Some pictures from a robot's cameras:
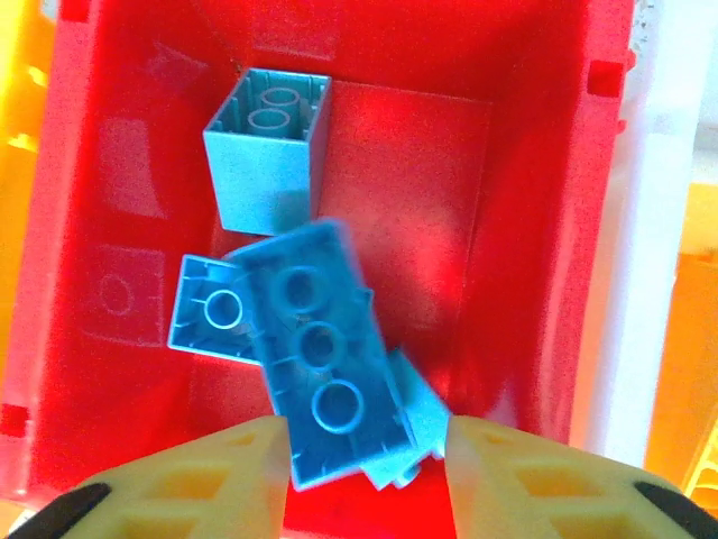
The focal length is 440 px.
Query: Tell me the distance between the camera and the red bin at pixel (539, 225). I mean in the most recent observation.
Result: Approx. 10 centimeters
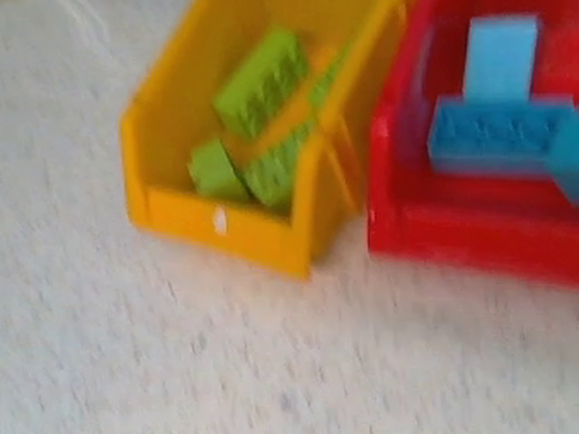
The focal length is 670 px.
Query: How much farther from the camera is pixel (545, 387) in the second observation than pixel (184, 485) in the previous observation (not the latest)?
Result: 24 centimeters
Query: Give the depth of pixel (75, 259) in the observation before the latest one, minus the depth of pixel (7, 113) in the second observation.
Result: -43 centimeters
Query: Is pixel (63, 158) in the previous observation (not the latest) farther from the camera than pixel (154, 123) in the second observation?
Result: No
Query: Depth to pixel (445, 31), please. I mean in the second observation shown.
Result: Approx. 36 centimeters
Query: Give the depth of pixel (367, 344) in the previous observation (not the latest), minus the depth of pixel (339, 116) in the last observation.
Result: -19 centimeters
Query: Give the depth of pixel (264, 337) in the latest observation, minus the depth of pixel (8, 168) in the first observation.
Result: 26 centimeters
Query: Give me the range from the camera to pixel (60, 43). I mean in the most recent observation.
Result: Approx. 55 centimeters
